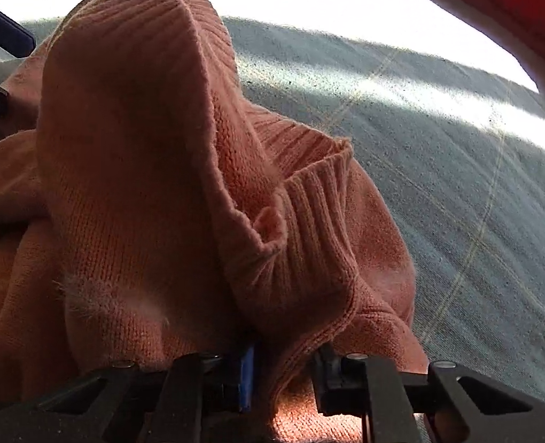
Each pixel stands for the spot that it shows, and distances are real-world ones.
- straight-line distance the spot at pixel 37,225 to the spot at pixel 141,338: 0.084 m
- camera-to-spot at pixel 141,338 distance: 0.098 m
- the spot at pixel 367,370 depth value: 0.085 m
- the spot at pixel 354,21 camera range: 0.419 m
